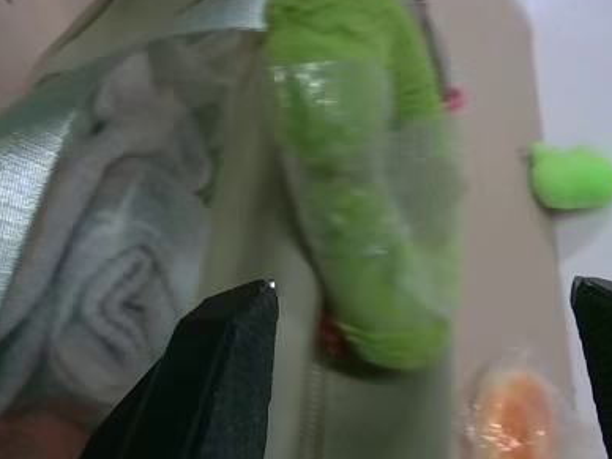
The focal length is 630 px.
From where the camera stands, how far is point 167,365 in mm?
74

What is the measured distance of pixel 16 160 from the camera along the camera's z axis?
14.6cm

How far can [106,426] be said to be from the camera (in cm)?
6.9

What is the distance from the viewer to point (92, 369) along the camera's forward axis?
0.162m

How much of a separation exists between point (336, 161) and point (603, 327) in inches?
2.29

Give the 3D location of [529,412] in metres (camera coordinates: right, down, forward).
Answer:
(0.163, 0.134, 0.439)

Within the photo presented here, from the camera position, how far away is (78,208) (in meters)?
0.165

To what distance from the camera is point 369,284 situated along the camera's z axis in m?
0.129

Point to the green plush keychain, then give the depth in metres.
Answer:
(361, 226), 0.127 metres

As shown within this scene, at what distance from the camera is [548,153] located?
0.641 metres

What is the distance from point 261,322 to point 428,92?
0.066 metres

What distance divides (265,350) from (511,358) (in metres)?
0.448

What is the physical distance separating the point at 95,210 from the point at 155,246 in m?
0.018

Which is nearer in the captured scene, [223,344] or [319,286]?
[223,344]

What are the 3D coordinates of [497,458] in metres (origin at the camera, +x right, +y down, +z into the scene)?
(0.132, 0.158, 0.414)

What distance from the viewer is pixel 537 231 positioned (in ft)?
2.103

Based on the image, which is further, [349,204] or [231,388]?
[349,204]

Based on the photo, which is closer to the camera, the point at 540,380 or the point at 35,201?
the point at 35,201
